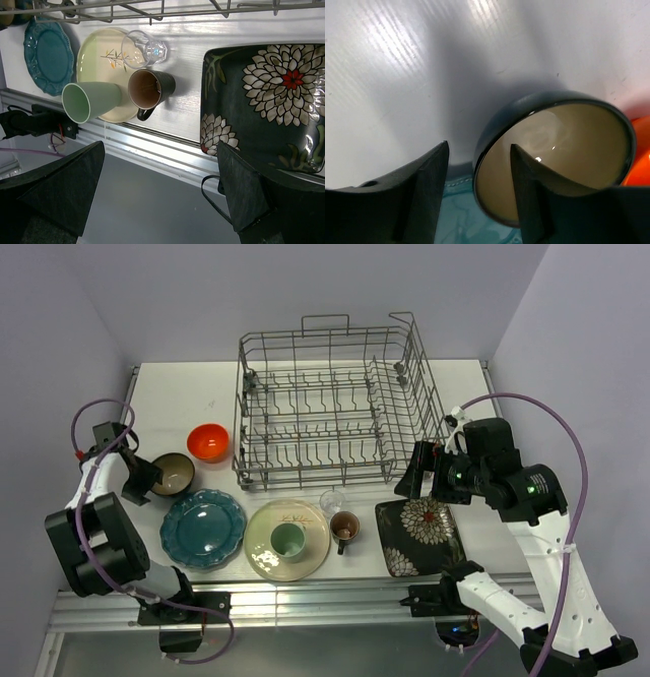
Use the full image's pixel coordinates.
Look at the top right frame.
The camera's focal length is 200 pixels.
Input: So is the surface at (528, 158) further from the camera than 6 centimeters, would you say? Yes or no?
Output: yes
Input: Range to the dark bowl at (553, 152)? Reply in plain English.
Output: The dark bowl at (553, 152) appears at a camera distance of 20.8 centimeters.
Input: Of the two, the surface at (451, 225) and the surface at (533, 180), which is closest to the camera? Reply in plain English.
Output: Between the surface at (451, 225) and the surface at (533, 180), the one closer to the camera is the surface at (533, 180).
